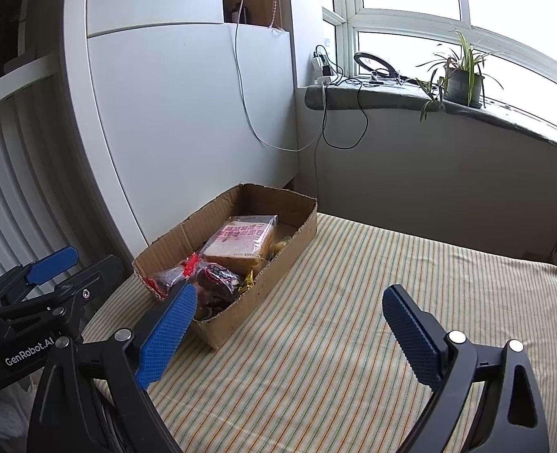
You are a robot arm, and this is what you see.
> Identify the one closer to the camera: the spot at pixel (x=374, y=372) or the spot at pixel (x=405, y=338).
The spot at pixel (x=405, y=338)
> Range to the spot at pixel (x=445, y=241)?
71.3 cm
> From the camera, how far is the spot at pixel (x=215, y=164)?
50.9 cm
